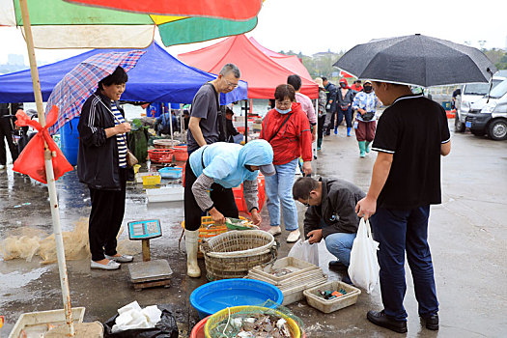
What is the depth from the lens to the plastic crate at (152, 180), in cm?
821.1
